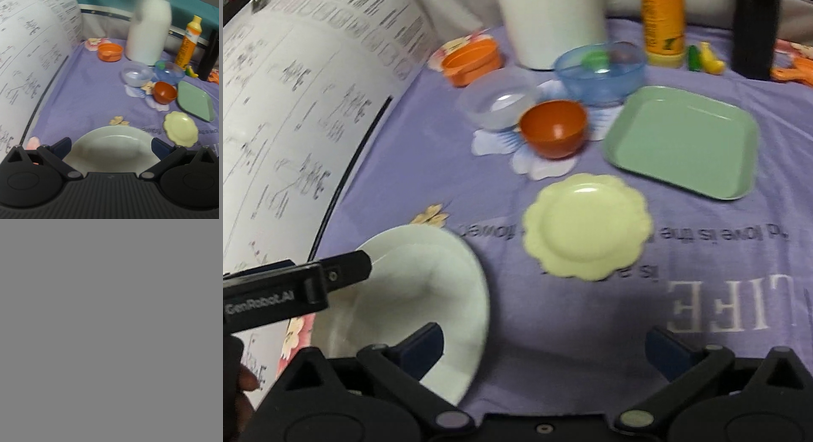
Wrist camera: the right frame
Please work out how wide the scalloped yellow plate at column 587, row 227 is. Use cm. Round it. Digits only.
10
